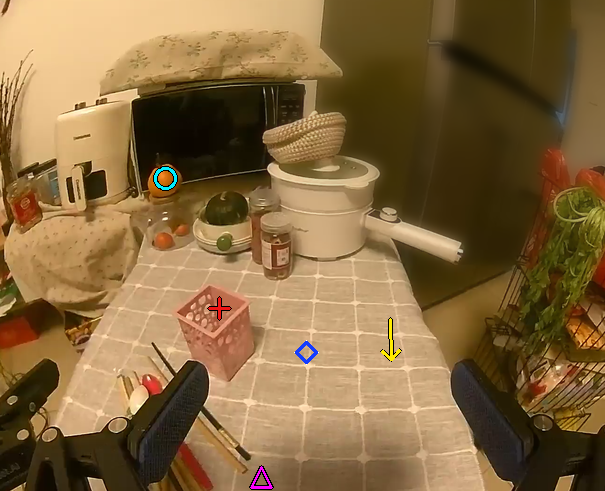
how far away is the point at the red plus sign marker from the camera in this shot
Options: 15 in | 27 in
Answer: 15 in
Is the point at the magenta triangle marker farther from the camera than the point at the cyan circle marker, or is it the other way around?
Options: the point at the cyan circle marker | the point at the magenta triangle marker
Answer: the point at the cyan circle marker
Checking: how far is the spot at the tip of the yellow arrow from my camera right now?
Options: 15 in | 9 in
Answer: 15 in
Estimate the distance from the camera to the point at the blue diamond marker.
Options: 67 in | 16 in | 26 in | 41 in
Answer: 16 in
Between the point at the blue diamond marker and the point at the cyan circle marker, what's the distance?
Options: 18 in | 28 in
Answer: 18 in
